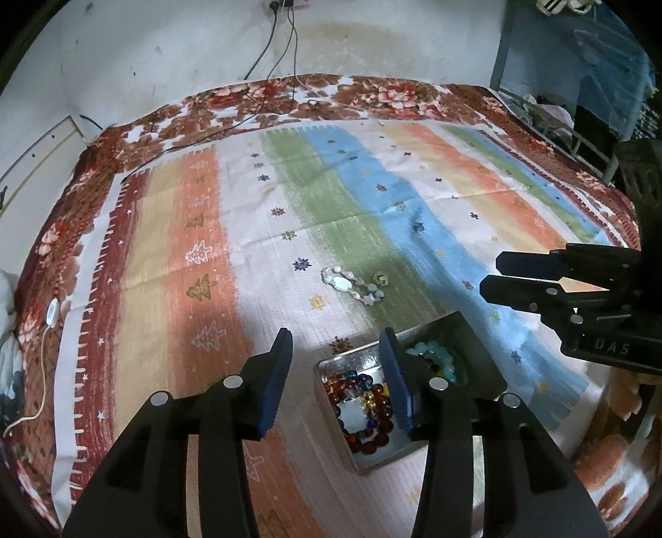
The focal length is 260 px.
Operator: Determine whether the open metal tin at 364,462 is positioned at a distance of less than 11 inches from the camera. Format: JSON
Robot: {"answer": true}
Operator: ok so the spot at pixel 466,186 and the striped cloth at 248,248, which one is further away from the camera in this shot
Format: JSON
Robot: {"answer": "spot at pixel 466,186"}
Operator: Depth estimate for the spot at pixel 468,202, please. Give it in inches. Round it. Format: JSON
Robot: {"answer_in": 18}
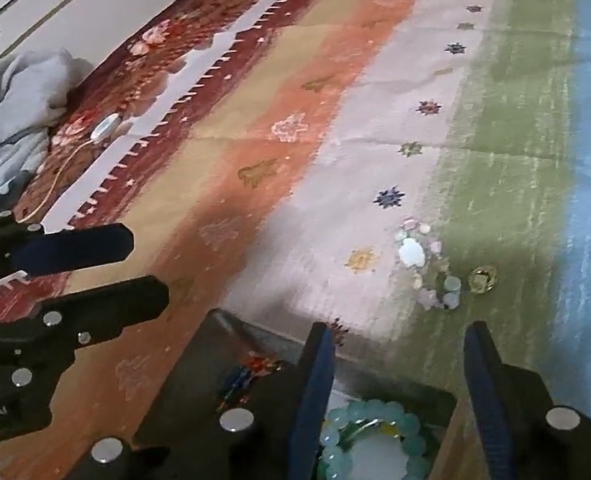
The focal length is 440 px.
Operator: Determine whether the spot at pixel 91,213 is positioned at a distance of less than 8 inches from the camera. Format: JSON
Robot: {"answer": false}
Operator: ok so the spot at pixel 482,209 and the spot at pixel 584,327, which one is further away from the camera in this shot
Format: JSON
Robot: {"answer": "spot at pixel 482,209"}
Operator: Depth estimate for the spot at pixel 404,75, please. Give it in inches. Round it. Format: JSON
Robot: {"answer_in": 17}
